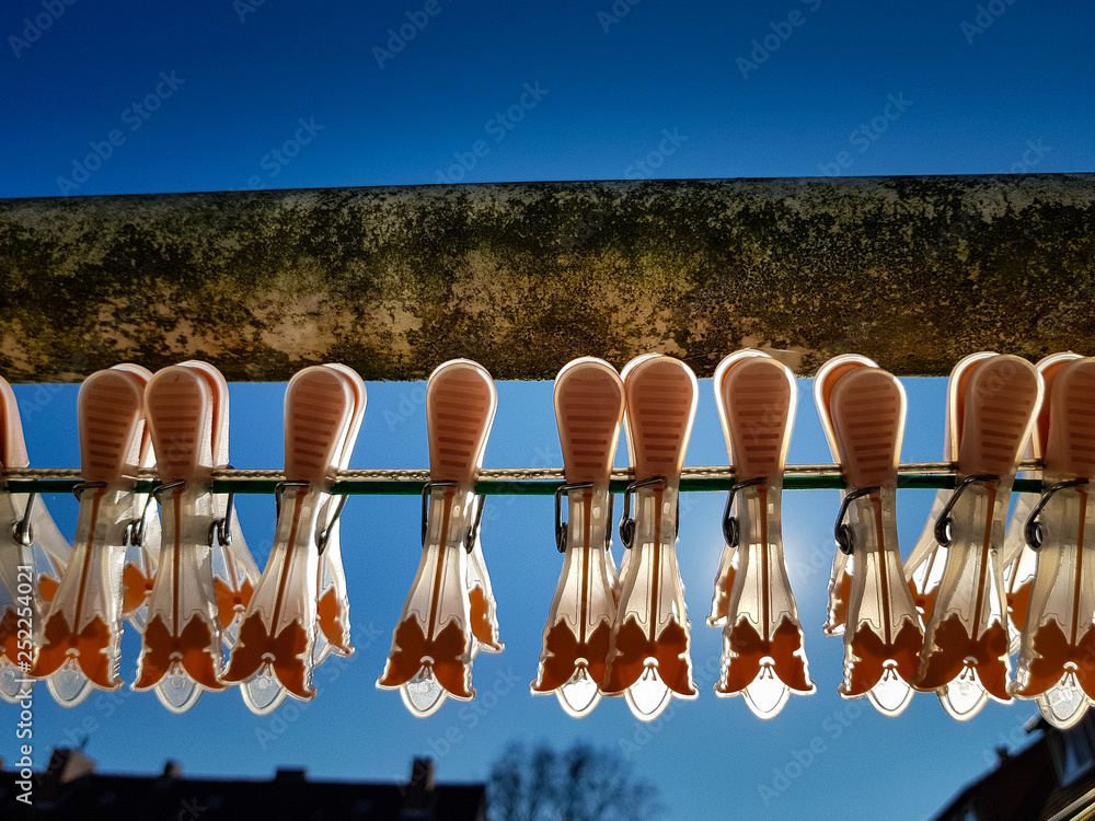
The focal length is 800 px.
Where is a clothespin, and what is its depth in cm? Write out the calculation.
Pixel: (757, 538)
Opposite edges: (753, 350), (760, 715)
Apparent size = √((760 − 753)² + (715 − 350)²) = 365 px
True size ≈ 7.8 cm
Depth = focal length × true size / apparent size = 800 × 7.8 / 365 = 17.1 cm
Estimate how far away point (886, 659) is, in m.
0.16
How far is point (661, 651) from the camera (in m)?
0.16
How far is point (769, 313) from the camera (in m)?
0.23
